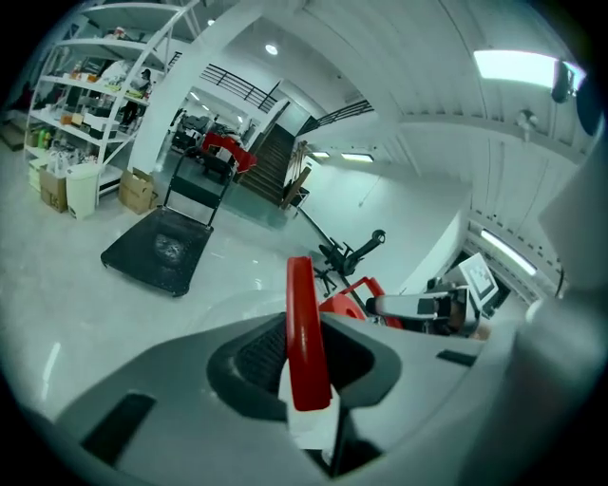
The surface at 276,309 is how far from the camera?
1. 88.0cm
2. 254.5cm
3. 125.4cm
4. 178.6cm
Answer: 3. 125.4cm
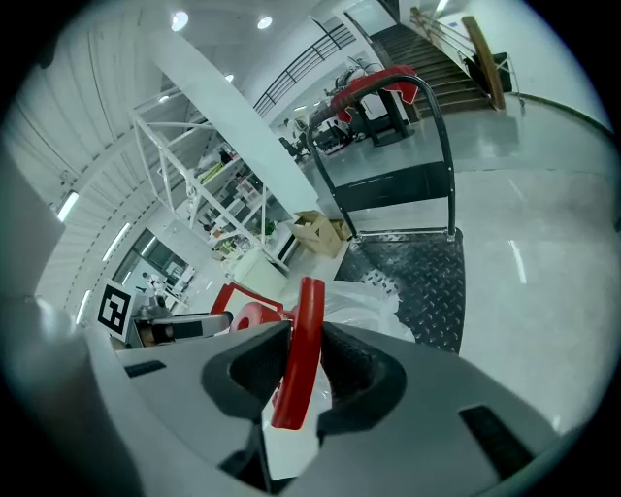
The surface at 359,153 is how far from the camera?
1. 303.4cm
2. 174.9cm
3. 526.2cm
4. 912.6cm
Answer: 2. 174.9cm
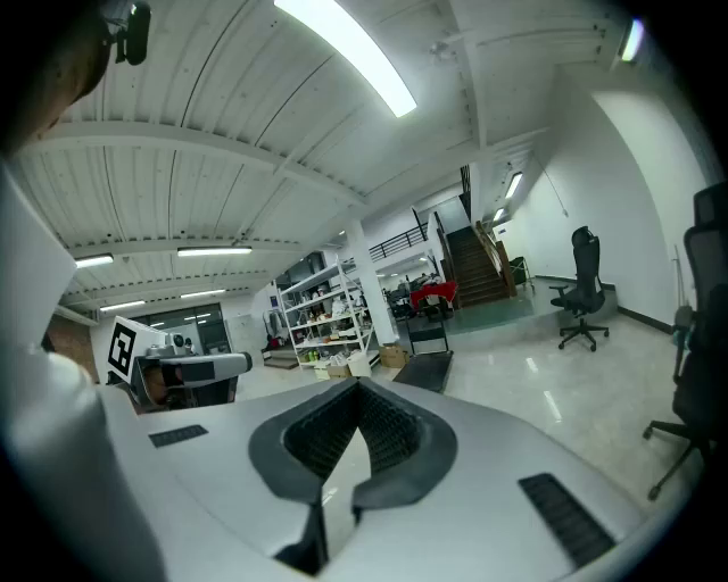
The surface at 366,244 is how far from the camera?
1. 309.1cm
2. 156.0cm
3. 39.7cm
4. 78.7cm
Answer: 1. 309.1cm
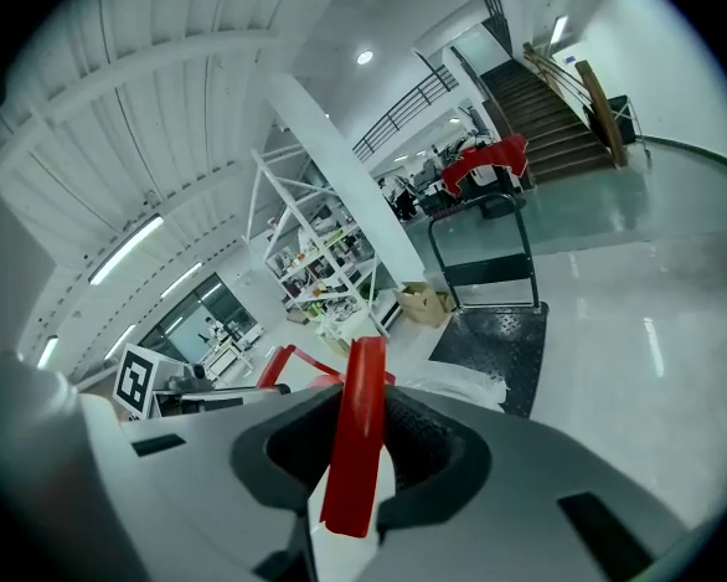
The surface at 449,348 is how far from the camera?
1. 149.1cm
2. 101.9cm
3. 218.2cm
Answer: 2. 101.9cm
